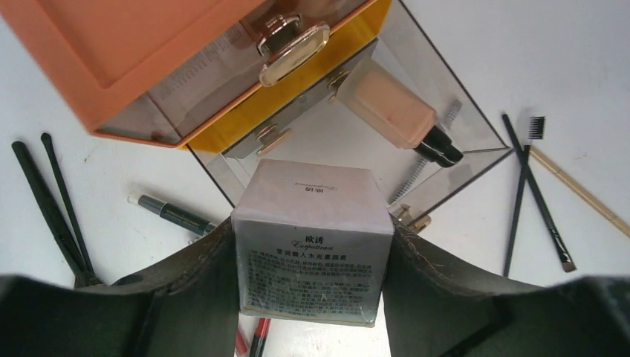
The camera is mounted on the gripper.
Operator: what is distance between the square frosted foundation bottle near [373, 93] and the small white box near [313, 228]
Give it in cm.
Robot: Around 14.1 centimetres, point to point.
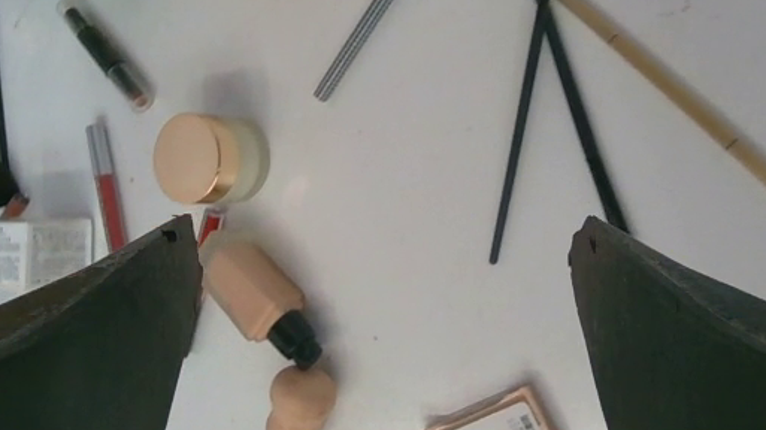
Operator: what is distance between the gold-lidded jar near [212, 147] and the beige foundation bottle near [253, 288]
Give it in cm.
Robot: Around 8.6 centimetres, point to point.
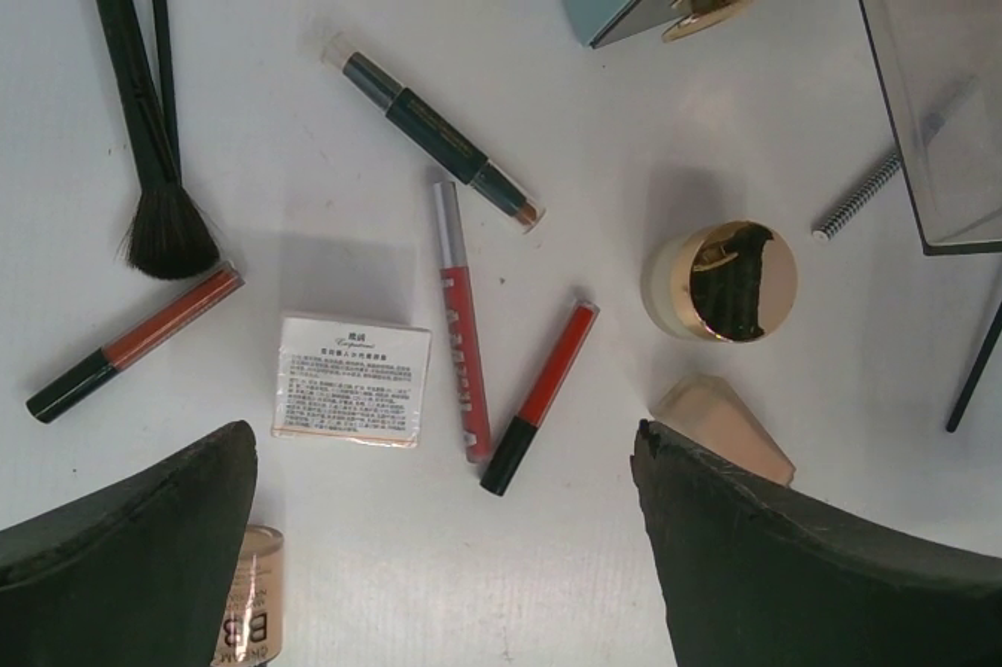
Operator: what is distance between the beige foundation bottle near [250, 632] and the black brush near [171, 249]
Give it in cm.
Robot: Around 16.5 centimetres, point to point.
